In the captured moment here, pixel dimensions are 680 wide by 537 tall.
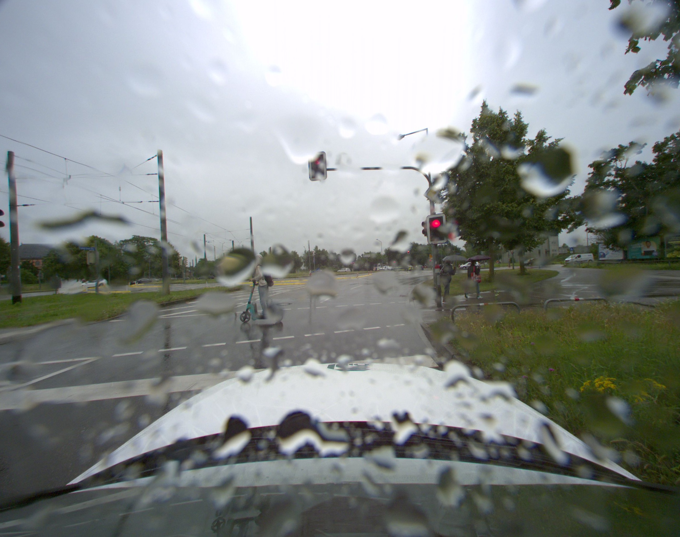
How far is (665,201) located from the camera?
32.0 m

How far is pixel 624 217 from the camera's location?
3430 cm

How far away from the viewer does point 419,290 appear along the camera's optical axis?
13371mm

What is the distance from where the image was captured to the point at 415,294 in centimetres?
1212

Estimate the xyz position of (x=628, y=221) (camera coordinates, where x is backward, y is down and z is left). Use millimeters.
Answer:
(-33121, -5774, -36910)

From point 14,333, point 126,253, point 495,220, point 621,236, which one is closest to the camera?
point 14,333

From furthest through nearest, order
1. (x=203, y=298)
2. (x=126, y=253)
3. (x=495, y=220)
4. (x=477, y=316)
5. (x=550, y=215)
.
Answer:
(x=126, y=253), (x=550, y=215), (x=495, y=220), (x=203, y=298), (x=477, y=316)

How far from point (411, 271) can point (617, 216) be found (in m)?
32.2

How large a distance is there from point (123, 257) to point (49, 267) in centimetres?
2834

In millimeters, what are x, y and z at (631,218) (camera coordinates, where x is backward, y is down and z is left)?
(-34053, -6426, -38371)

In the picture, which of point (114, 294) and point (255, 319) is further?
point (114, 294)

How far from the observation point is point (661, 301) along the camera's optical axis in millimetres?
3968

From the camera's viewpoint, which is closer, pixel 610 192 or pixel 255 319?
pixel 255 319

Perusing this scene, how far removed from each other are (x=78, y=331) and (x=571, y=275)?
92.1 ft

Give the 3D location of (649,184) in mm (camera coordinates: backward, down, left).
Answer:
(-32174, -10344, -38496)

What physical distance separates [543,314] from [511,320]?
0.84m

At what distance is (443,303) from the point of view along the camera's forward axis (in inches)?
369

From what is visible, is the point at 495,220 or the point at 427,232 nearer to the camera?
the point at 427,232

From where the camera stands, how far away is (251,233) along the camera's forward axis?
35.4 metres

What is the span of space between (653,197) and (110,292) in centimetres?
6030

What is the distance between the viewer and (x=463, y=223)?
661 inches

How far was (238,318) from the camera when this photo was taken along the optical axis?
279 inches

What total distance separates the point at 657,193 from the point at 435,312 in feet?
143
